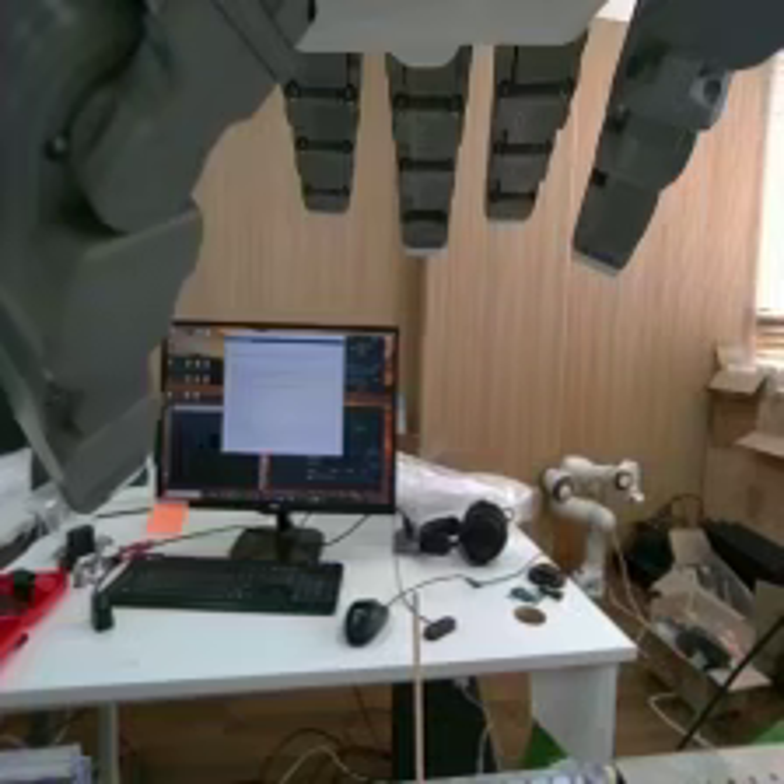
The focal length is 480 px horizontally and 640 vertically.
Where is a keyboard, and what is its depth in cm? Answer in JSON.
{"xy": [159, 582], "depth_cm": 90.9}
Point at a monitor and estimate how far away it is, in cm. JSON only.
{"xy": [278, 421], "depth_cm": 107.6}
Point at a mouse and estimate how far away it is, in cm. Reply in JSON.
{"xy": [365, 617], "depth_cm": 79.8}
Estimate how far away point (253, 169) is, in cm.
264.4
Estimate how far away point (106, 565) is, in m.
0.984
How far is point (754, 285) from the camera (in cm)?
301.6
